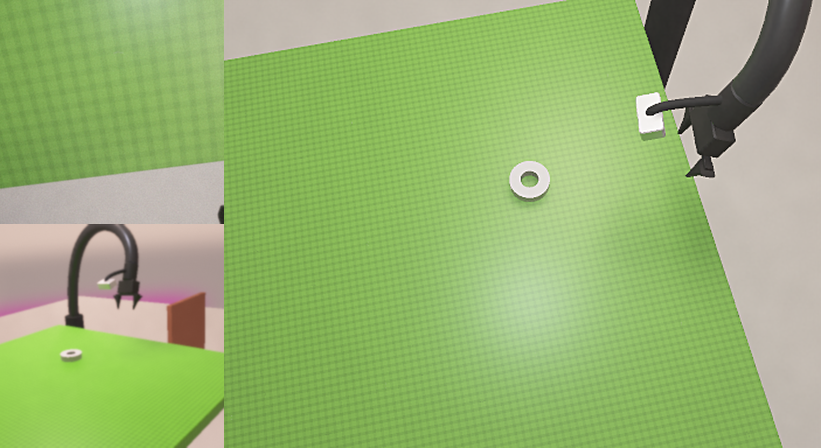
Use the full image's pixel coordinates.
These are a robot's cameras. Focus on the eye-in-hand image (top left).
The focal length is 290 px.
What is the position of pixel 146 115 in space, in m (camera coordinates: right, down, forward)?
(0.026, 0.003, 0.216)

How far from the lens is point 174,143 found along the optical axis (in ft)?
0.722

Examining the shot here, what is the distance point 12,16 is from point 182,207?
1240mm

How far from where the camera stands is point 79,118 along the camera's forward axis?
8.77 inches

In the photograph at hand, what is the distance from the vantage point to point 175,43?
0.199 m

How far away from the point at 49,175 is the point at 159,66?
0.126 meters

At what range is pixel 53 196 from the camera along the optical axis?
1.332m

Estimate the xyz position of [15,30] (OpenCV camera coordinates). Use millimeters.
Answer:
(-69, -59, 209)

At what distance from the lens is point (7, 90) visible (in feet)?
0.730

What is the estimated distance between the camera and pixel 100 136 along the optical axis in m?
0.225

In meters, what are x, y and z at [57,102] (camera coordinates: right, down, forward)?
(-0.042, -0.007, 0.221)

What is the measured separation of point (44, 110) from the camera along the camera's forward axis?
8.82 inches

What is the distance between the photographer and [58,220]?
136.5cm

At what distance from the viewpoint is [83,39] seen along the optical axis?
0.205 metres
